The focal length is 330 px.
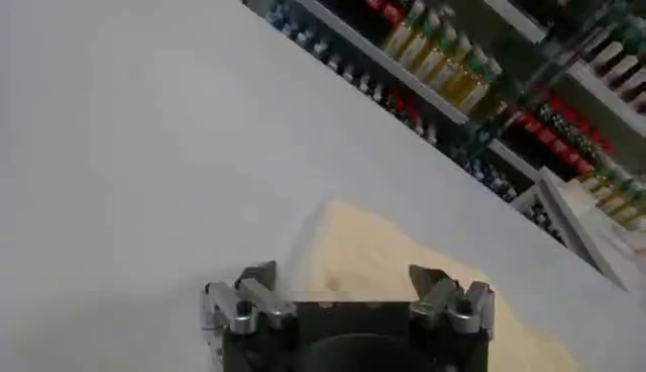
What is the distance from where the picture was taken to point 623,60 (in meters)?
1.14

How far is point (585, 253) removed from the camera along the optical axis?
87.2 centimetres

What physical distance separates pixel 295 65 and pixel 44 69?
1.048ft

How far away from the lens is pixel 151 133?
0.808 ft

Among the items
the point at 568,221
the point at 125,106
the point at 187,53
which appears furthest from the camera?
the point at 568,221

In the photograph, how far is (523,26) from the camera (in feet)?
3.64

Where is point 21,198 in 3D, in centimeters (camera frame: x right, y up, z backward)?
(-15.4, -0.4, -16.8)

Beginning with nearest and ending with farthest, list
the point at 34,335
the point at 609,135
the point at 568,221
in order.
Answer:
the point at 34,335
the point at 568,221
the point at 609,135

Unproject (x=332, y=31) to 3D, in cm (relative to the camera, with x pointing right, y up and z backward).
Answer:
(3.6, 66.5, -139.5)

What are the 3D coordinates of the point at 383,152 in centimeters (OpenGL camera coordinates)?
(8.1, 5.2, -45.7)

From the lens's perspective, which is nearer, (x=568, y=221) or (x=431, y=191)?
(x=431, y=191)

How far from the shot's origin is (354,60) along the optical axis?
1438 millimetres

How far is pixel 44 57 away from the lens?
23.7 cm

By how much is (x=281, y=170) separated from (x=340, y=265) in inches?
4.02

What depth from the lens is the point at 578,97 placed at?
1.41 m

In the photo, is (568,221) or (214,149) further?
(568,221)

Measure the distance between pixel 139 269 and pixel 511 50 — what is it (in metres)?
1.51

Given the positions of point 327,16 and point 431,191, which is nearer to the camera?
point 431,191

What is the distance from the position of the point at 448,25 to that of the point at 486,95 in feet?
0.96

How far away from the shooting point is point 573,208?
989mm

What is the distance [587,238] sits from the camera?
853 mm

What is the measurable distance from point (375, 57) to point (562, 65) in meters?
0.60
